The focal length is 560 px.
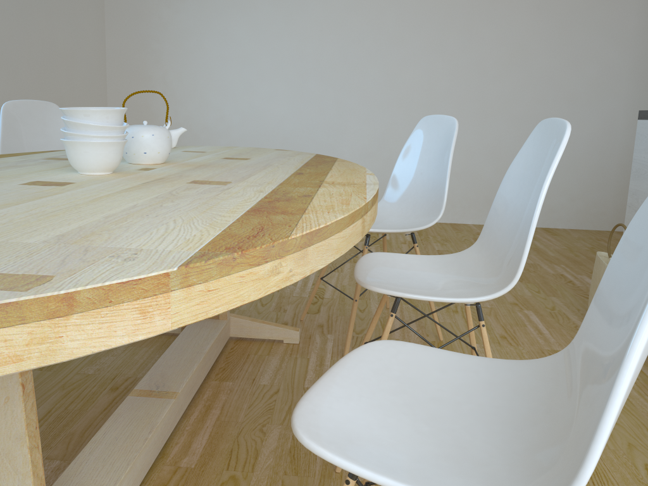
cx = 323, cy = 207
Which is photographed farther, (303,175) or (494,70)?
(494,70)

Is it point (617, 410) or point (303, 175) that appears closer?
point (617, 410)

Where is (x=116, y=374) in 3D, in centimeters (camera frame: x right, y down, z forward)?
(-70, 56, 188)

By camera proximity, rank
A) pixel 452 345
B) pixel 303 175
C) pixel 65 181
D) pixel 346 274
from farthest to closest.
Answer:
pixel 346 274 → pixel 452 345 → pixel 303 175 → pixel 65 181

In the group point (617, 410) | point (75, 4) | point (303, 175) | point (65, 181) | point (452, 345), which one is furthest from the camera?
point (75, 4)

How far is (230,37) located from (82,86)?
123 centimetres

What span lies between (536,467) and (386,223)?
1.65 meters

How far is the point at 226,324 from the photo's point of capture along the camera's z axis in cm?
212

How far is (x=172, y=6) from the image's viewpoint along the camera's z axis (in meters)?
4.65

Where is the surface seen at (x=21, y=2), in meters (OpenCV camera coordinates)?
(-1.93, -1.31, 3.58)

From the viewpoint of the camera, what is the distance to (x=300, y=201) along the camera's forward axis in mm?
1049

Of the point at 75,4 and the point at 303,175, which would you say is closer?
the point at 303,175

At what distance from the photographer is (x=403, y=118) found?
4665 millimetres

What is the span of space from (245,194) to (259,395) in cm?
91

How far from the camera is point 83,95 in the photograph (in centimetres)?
441

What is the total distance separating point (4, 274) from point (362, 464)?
17.9 inches

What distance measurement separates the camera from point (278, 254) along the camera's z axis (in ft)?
2.38

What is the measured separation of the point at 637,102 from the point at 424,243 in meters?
2.19

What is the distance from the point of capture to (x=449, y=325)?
2433mm

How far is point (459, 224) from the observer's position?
15.6 feet

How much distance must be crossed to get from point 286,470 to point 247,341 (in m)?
0.82

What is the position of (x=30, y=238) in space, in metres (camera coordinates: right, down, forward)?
(-0.36, 0.04, 0.69)

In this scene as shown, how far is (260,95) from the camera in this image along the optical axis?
472 cm
